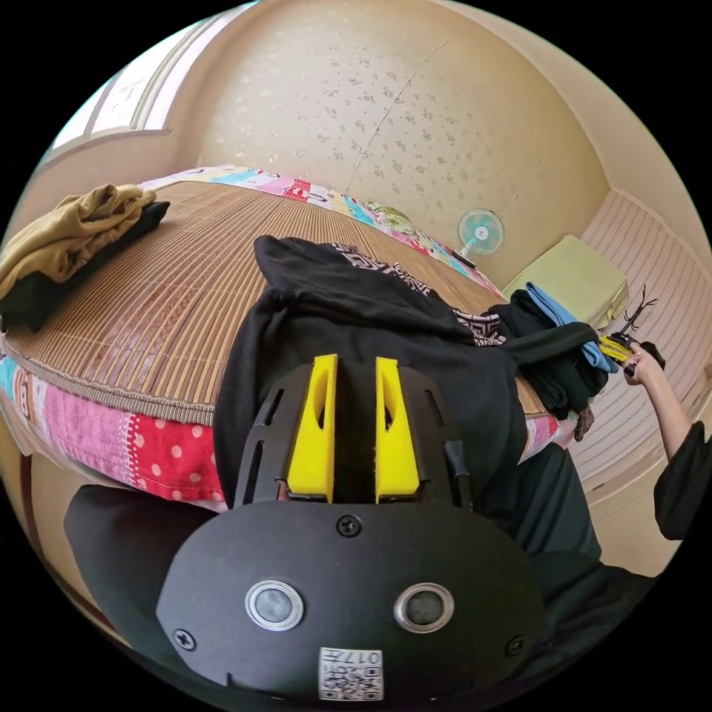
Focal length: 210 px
Next: depth of the point at (333, 316) minus depth of the point at (207, 501). Answer in cm. Digits only.
Answer:
11.9
How far would I have to move to get from the point at (339, 262) to the point at (266, 314) in a straight line in cm? Digits only.
Answer:
20.8
Is the point at (518, 233) out past 70 cm from the camera?
Answer:
Yep
Find the depth of the point at (266, 314). Answer in cm. Digits only.
Answer:
17.9
Any idea how far the point at (207, 501) is from the point at (490, 271) in cm? Digits only.
Answer:
248.8
Camera-to-point at (490, 271) range in cm? Digits only.
Answer:
180.4
How far are the point at (518, 233) and the point at (306, 187) from each other in cm? Digits only.
Answer:
198.1
How much further from the lens than the point at (339, 262) is the point at (306, 187) in cm? Digits only.
Answer:
66.5
